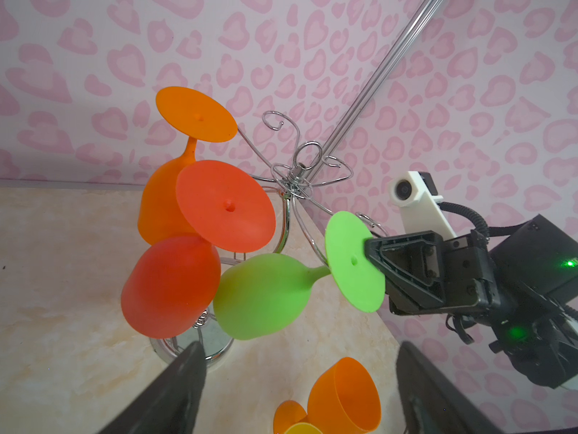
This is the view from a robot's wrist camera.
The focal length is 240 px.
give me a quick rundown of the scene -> A metal wire stand holds orange, red and green plastic stemmed glasses, with a black robot gripper reaching in from the right at the green one. More orange and yellow pieces sit near the bottom of the frame. The backdrop is pink heart-patterned material above a light tan surface.
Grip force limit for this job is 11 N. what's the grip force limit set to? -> The grip force limit is 11 N.
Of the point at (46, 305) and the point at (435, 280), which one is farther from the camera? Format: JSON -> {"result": "point at (46, 305)"}
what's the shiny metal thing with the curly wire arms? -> It's a wire rack or stand with the colored plastic glasses hanging on it.
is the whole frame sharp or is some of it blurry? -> The middle of the scene is fairly clear, but the dark gripper fingers at the bottom edge are blurry.
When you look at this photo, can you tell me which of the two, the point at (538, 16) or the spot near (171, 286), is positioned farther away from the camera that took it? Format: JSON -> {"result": "point at (538, 16)"}
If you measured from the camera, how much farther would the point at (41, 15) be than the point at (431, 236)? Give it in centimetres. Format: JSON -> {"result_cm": 11.4}
